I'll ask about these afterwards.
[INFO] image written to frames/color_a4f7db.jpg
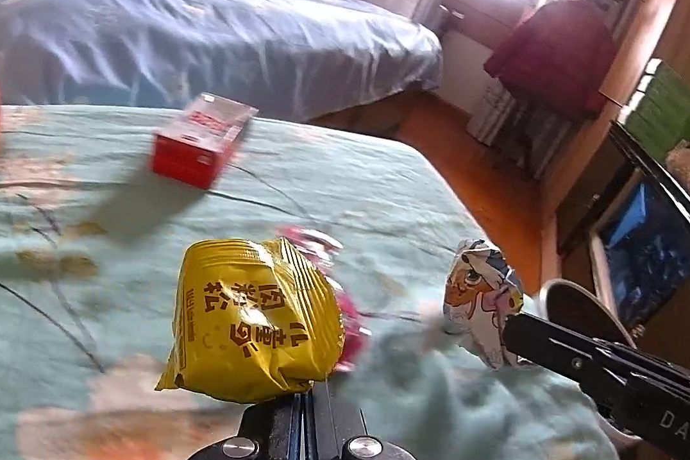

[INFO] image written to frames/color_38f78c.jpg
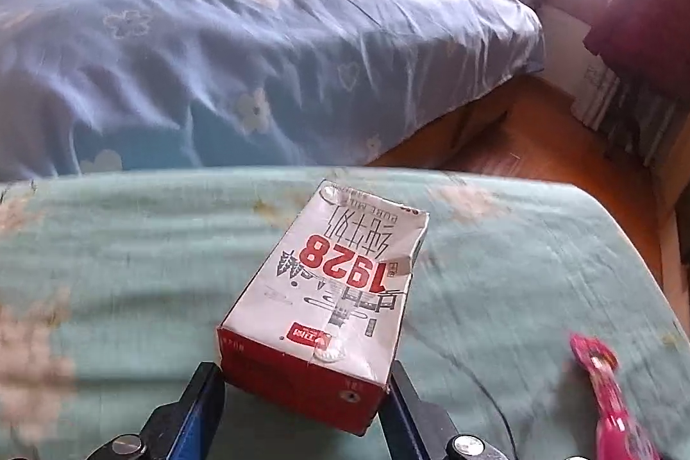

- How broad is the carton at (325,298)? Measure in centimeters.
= 4.6
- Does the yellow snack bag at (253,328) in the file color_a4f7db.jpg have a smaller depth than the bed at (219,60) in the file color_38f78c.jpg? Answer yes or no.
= yes
